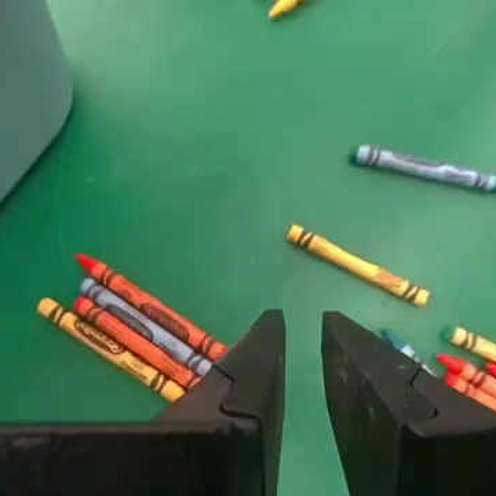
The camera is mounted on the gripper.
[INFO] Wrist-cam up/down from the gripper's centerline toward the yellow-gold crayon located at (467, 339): down
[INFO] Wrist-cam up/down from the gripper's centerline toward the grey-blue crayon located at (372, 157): up
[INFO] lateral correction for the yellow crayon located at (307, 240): 0.5 inches to the right
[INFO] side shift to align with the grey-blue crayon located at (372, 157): 1.9 inches to the right
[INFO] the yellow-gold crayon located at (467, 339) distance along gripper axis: 3.9 inches
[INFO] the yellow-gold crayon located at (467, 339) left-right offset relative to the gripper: 3.6 inches to the right
